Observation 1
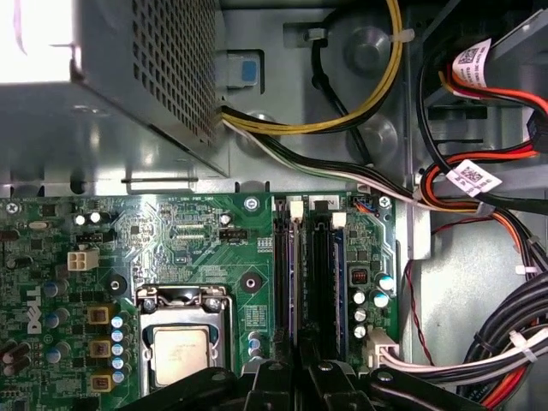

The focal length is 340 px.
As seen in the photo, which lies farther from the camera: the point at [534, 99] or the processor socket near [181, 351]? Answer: The processor socket near [181, 351]
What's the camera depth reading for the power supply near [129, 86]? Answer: Around 6.2 centimetres
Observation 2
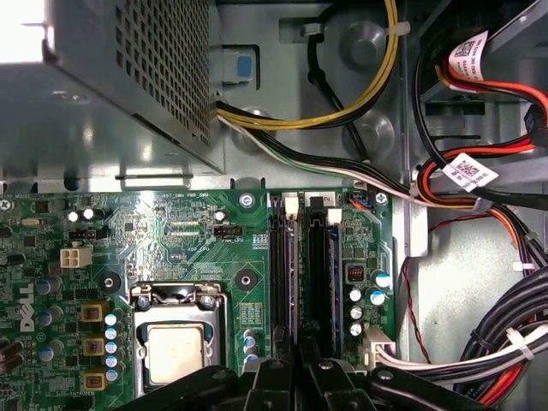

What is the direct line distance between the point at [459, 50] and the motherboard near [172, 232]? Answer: Around 15.6 centimetres
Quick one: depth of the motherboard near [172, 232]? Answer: Around 18.5 centimetres
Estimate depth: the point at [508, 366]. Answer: Around 12.9 centimetres
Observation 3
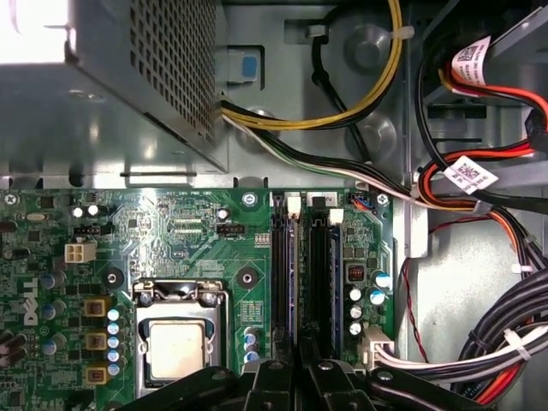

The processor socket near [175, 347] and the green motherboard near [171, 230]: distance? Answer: Around 6.2 centimetres
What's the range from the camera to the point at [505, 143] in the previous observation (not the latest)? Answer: Around 12.8 centimetres
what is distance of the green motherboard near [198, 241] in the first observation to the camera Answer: Around 18.6 centimetres
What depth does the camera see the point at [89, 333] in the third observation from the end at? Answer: Around 18.6 centimetres
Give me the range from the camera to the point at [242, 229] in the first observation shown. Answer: Around 18.5 centimetres
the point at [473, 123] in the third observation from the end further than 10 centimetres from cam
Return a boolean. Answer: True
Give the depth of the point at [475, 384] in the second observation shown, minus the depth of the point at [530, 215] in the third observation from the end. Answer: -6.4 centimetres
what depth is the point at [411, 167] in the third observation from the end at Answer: Around 19.3 centimetres
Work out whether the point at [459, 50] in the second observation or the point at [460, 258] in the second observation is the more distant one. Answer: The point at [460, 258] in the second observation
